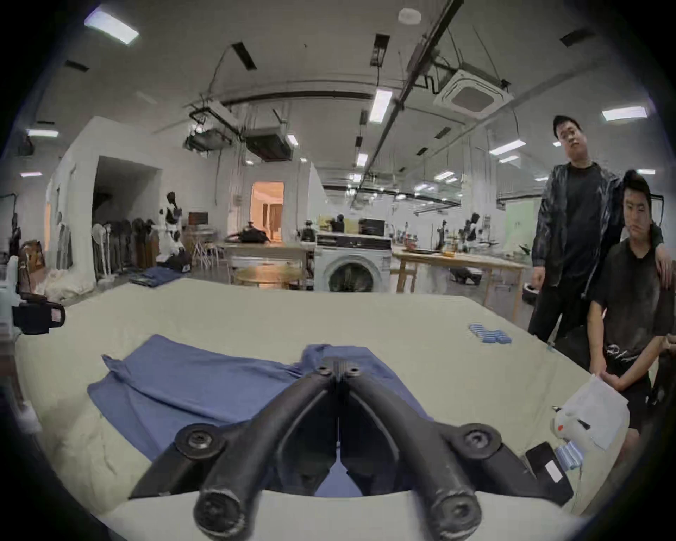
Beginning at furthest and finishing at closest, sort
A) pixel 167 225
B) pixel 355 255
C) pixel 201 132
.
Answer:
1. pixel 201 132
2. pixel 167 225
3. pixel 355 255

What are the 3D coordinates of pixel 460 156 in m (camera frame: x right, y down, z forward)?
(4.498, -4.187, 5.650)

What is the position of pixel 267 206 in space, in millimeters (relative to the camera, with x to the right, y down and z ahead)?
(-2423, -2214, 6393)

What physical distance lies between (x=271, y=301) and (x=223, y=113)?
462.1 centimetres

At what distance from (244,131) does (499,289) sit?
7490 millimetres

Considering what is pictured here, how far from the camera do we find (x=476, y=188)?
202.06 inches

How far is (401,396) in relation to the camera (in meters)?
0.326

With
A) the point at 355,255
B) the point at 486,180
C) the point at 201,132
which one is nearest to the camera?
the point at 355,255

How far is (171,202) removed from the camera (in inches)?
107.86

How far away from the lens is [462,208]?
18.980 feet

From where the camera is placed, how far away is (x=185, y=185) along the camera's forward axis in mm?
4039

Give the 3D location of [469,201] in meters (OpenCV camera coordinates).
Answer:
(4.303, -2.271, 5.401)

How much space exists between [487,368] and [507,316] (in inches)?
101.47

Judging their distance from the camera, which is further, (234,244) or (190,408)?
(234,244)

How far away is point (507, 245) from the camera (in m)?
3.813

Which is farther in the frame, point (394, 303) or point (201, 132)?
point (201, 132)

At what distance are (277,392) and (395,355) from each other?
0.311m

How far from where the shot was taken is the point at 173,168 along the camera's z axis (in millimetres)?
3505

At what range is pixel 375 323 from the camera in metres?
0.675

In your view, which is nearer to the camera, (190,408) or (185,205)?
(190,408)

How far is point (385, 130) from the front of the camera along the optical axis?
4.294m

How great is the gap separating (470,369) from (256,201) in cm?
706.9

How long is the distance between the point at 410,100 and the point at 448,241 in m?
4.735
